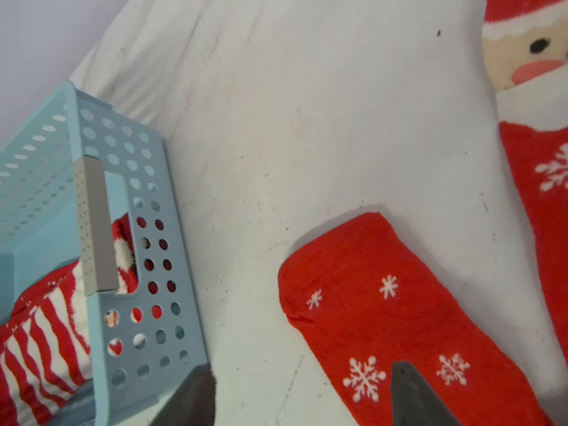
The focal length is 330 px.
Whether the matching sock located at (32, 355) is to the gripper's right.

no

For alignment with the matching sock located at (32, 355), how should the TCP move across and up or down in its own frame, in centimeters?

left by 22.9, then down by 15.7

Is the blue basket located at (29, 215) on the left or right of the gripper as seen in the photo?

left

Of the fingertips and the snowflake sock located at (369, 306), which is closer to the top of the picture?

the snowflake sock located at (369, 306)

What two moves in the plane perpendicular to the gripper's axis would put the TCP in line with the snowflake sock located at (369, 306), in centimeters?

right by 3.8, then down by 4.6

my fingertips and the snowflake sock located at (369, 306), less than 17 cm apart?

yes

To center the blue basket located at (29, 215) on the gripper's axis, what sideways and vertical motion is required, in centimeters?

left by 28.6, then down by 9.0

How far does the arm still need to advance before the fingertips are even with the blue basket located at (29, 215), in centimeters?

23.9

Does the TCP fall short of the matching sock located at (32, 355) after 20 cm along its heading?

no

